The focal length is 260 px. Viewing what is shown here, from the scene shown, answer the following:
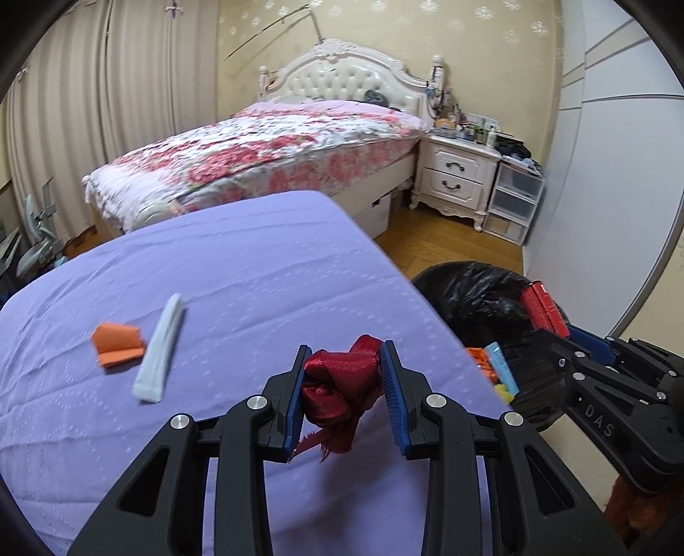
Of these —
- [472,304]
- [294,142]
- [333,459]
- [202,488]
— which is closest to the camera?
[202,488]

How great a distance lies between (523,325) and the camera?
332 millimetres

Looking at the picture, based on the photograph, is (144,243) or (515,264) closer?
(144,243)

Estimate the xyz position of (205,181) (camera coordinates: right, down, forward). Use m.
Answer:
(-0.317, -0.240, 0.501)

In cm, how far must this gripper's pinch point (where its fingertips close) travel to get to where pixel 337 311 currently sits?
7.3

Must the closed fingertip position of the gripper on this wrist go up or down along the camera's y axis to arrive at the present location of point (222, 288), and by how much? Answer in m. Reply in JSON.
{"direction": "up", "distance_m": 0.034}

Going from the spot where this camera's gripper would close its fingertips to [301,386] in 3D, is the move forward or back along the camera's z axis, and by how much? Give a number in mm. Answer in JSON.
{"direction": "back", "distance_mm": 41}

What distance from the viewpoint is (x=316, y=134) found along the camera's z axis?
0.817m

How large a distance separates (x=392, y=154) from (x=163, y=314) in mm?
1330

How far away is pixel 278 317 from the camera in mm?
196

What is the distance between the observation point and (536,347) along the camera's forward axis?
0.473ft

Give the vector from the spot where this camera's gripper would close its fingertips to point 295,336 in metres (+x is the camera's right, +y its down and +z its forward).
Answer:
(-0.035, 0.000, 0.052)

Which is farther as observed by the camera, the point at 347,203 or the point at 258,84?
the point at 258,84

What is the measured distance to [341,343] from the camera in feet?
0.588

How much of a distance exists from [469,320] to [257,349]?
330 millimetres

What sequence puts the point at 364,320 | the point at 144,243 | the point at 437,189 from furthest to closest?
1. the point at 437,189
2. the point at 144,243
3. the point at 364,320

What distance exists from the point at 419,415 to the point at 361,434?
0.076 metres

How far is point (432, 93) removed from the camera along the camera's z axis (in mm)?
1465

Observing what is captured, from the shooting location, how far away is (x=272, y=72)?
2.011m

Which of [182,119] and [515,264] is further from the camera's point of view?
[182,119]

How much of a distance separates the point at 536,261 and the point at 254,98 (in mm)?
3136

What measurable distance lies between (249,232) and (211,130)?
144.7 cm

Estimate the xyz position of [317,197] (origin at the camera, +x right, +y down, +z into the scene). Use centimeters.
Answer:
(-4.1, -13.2, 37.0)

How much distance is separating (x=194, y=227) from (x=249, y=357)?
231 millimetres

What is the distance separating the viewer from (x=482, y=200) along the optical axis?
148.3 cm

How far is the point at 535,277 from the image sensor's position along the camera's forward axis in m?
1.030

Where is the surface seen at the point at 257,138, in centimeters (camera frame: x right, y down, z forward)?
(-30.1, -50.9, 75.9)
